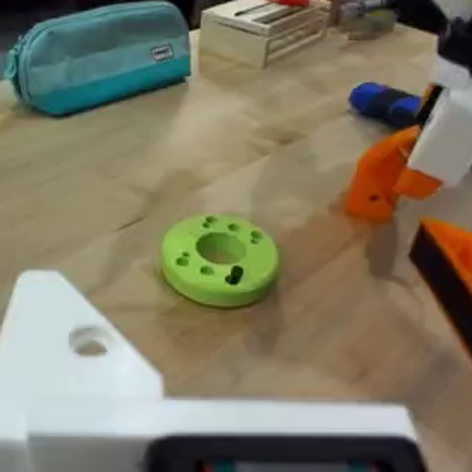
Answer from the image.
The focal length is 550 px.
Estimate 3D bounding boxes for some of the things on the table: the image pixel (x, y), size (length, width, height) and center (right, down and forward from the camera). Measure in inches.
green round disc: [209, 259], [3.3, 3.2, 1.0], [-0.5, 0.8, 16.2] in

